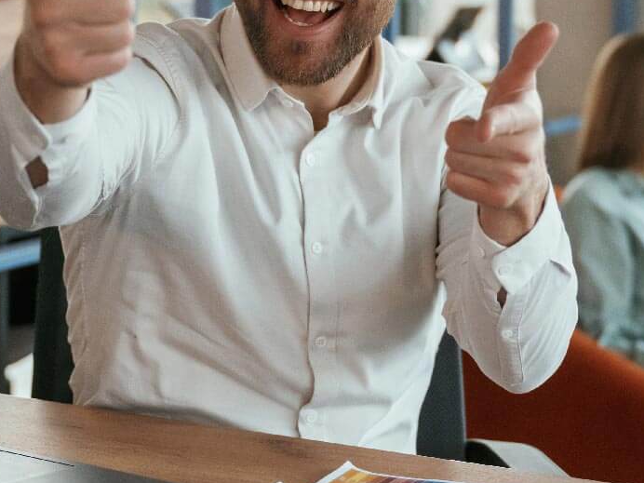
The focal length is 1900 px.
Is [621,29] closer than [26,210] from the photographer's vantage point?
No

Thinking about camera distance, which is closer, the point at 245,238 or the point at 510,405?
the point at 245,238

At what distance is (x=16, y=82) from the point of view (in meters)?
1.60

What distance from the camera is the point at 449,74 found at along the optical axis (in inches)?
81.5

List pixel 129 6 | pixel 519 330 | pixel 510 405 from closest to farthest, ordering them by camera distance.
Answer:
1. pixel 129 6
2. pixel 519 330
3. pixel 510 405

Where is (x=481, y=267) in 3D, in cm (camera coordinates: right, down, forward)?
(15, 2, 176)

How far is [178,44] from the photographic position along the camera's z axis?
197 centimetres

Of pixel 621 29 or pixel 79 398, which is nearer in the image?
pixel 79 398

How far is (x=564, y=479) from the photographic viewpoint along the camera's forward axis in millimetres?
1573

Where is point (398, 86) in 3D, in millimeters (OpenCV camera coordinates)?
(82, -165, 2012)

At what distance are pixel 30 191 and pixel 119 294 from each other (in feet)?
0.85

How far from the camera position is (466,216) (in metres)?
1.93

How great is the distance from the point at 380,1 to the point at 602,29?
3.37 m

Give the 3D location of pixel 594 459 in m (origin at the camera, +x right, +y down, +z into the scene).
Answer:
(0.47, 0.38, 3.27)

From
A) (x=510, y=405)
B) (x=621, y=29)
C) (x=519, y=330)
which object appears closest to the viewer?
(x=519, y=330)

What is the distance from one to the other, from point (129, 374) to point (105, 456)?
0.28m

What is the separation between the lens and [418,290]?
1946 millimetres

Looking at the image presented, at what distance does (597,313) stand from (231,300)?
165cm

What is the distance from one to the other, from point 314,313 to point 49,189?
32 centimetres

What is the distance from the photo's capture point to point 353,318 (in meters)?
1.90

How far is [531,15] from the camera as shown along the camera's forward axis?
5.31 m

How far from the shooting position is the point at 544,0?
17.3ft

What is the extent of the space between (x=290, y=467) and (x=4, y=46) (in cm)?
225
